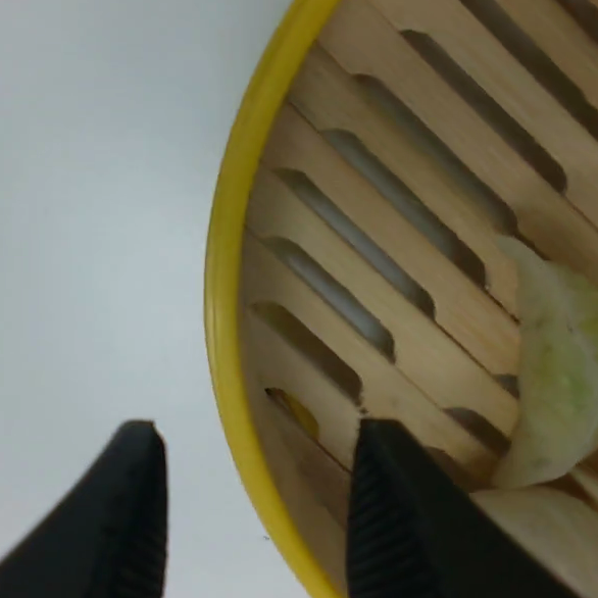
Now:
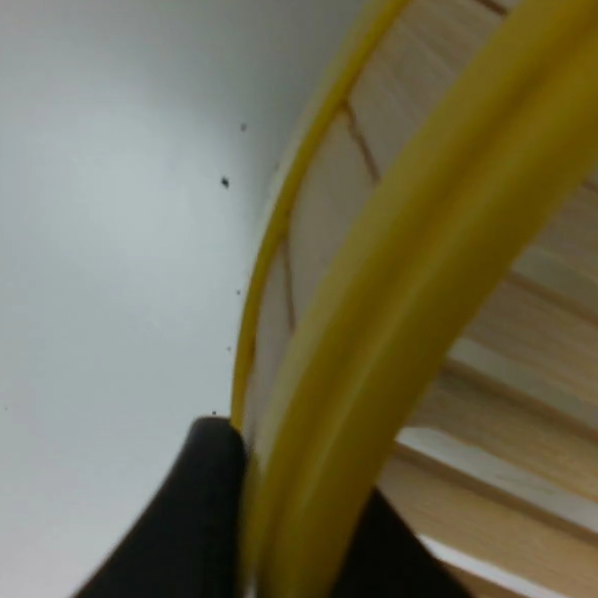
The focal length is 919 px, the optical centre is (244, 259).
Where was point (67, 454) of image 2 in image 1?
[118, 329]
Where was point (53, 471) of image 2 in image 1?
[100, 340]
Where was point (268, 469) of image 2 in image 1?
on the gripper
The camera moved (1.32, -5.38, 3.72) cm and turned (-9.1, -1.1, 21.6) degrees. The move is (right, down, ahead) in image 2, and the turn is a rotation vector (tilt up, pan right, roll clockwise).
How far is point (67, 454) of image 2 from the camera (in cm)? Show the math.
In image 1: (118, 329)
Lens distortion: small
Without the rotation = (118, 329) rotated by (9.1, 1.1, -21.6) degrees = (143, 224)
Parallax in y = 224 - 454 = -230 px
Pixels from centre = 224 - 259 = -35 px
Depth = (focal length * move down - pixels from centre * move ahead) / parallax = (919 * (-5.38) - (-35) * 3.72) / (-230) = (-4944.22 - (-130.2)) / (-230) = -4814.02 / (-230) = 20.9 cm
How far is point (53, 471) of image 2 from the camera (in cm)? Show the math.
In image 1: (100, 340)
Lens distortion: small
Without the rotation = (100, 340) rotated by (9.1, 1.1, -21.6) degrees = (131, 241)
Parallax in y = 241 - 471 = -230 px
Pixels from centre = 241 - 259 = -18 px
Depth = (focal length * move down - pixels from centre * move ahead) / parallax = (919 * (-5.38) - (-18) * 3.72) / (-230) = (-4944.22 - (-66.96)) / (-230) = -4877.26 / (-230) = 21.2 cm
